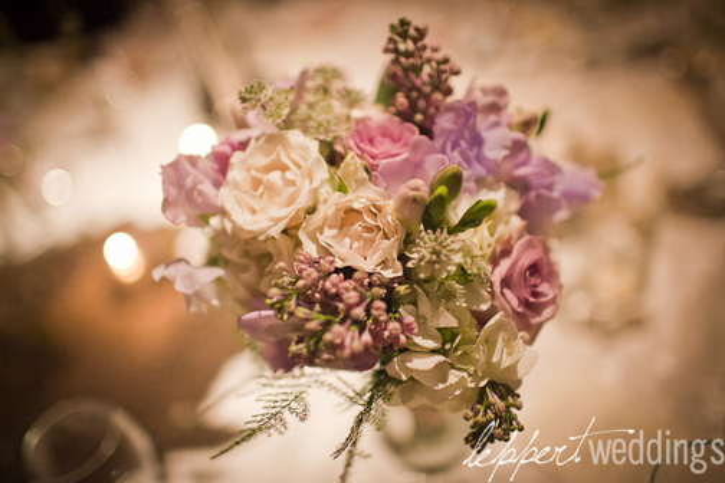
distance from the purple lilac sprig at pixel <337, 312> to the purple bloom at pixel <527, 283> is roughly 3.7 inches
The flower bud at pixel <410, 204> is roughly 0.6 inches across.
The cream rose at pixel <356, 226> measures 2.1 inches across.
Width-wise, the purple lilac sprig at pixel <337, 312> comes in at 2.5 inches.
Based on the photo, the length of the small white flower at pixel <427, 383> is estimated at 1.7 inches.
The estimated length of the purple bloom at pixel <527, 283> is 2.0 inches.
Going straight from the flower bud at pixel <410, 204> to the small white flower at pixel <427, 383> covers 3.2 inches.
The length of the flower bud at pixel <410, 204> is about 0.9 inches.
